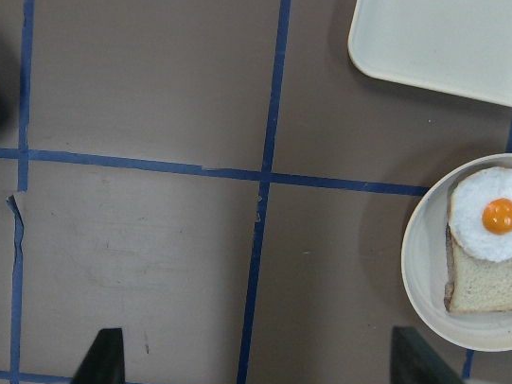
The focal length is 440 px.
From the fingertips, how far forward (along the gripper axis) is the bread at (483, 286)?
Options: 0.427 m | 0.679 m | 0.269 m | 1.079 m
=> 0.269 m
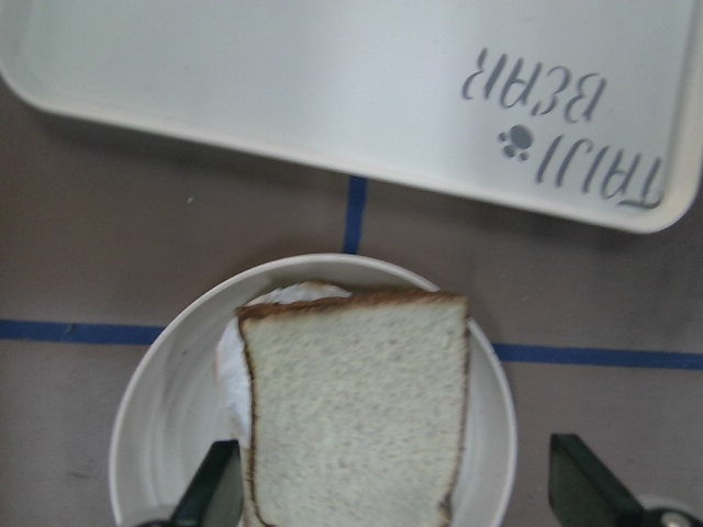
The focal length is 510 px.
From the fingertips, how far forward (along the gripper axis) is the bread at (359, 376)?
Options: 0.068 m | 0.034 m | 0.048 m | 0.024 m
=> 0.068 m
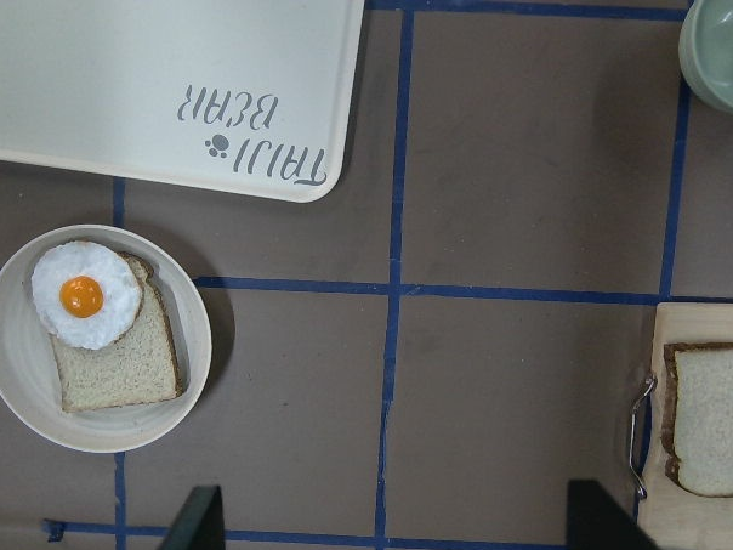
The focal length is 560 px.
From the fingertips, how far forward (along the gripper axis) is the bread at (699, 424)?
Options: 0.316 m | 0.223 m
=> 0.316 m
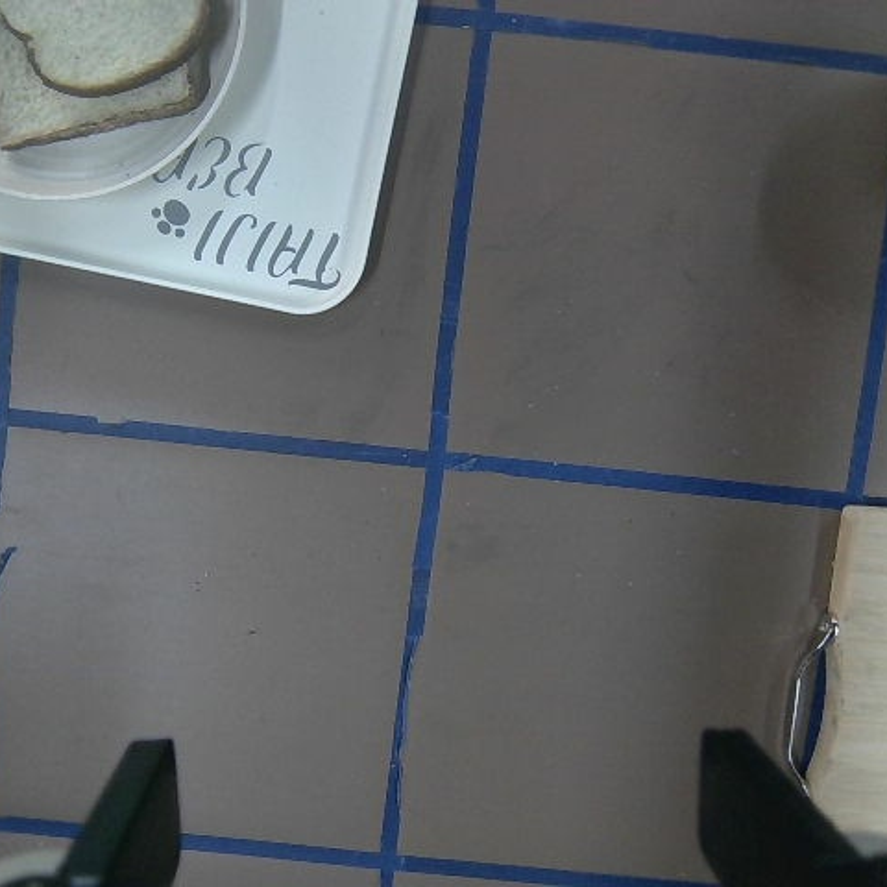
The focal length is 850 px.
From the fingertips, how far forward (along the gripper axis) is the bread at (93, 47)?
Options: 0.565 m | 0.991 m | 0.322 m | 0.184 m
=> 0.322 m
